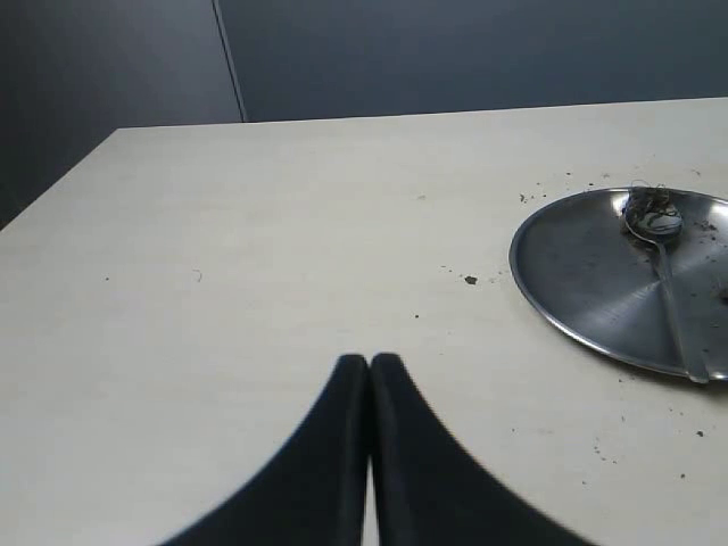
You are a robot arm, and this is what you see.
Which is nearest the camera out of pixel (x=43, y=330) and pixel (x=527, y=345)?
pixel (x=527, y=345)
Along the camera's depth axis, how much farther is pixel (x=191, y=57) than pixel (x=27, y=334)? I need it in cm. Round it.
51
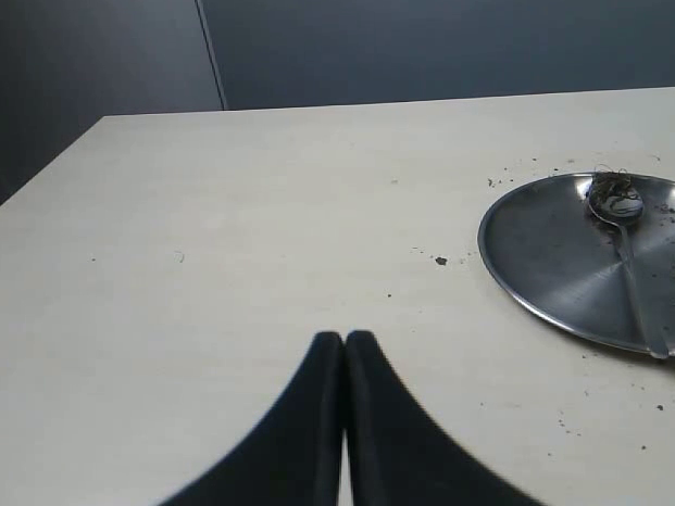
Which is nearest the camera out of pixel (x=290, y=492) and pixel (x=234, y=288)?
pixel (x=290, y=492)
